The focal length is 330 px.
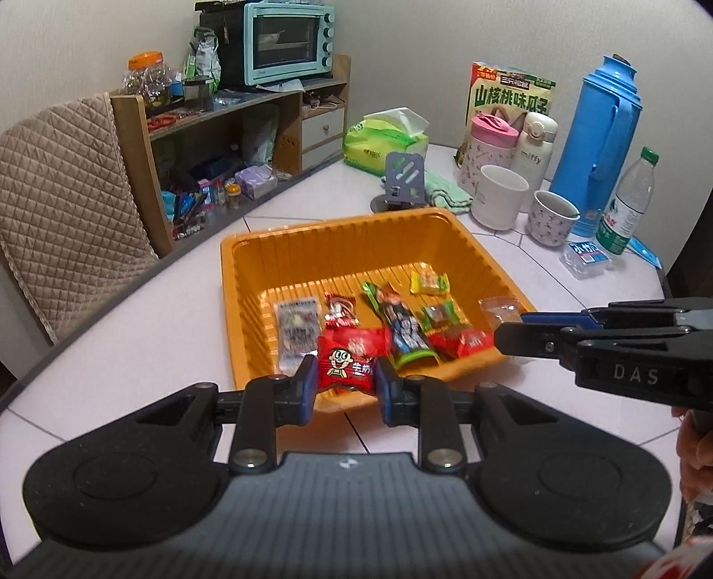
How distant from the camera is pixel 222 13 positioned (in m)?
0.750

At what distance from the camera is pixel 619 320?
15.3 cm

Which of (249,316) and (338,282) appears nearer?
(249,316)

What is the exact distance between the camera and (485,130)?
50.3cm

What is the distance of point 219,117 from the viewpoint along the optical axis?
1.169m

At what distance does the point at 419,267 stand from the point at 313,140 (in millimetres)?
968

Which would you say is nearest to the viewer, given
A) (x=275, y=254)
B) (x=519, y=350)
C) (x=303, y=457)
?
(x=303, y=457)

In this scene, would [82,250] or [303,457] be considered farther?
[82,250]

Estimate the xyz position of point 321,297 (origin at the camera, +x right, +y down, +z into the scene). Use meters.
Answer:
(-0.030, 0.018, 0.372)

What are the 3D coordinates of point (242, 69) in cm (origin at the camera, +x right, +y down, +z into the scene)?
(-34.3, -69.0, 88.4)

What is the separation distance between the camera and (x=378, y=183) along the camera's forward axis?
0.592 m

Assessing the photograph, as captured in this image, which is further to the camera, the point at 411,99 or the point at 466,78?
the point at 411,99

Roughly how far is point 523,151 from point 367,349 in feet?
1.513

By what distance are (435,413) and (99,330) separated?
15.38 inches

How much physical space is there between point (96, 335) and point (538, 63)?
1.314 metres

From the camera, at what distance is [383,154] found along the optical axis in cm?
57.4

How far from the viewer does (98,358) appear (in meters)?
0.284

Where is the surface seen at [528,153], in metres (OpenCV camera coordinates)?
(0.317, -0.224, 0.491)

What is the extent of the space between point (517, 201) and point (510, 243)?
0.224 ft

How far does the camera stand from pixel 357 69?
3.811 ft

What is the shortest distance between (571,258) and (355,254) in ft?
1.154

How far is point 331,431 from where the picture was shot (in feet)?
0.862

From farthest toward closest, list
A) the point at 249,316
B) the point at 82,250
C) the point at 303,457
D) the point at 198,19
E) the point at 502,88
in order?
the point at 198,19, the point at 82,250, the point at 502,88, the point at 249,316, the point at 303,457
